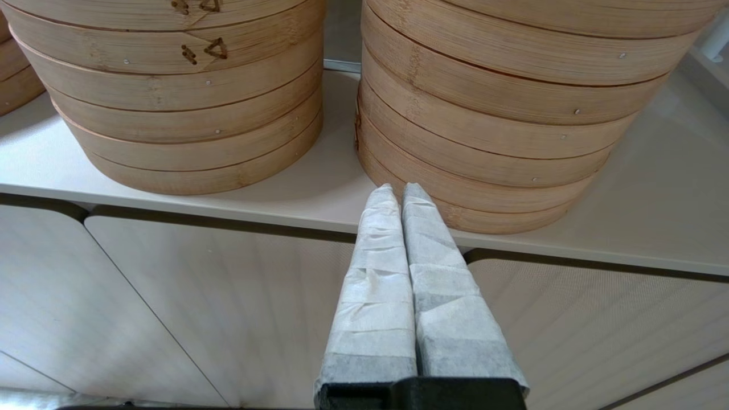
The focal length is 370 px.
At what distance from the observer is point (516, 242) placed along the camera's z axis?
316 mm

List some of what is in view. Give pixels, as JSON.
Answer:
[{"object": "worktop", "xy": [319, 200]}]
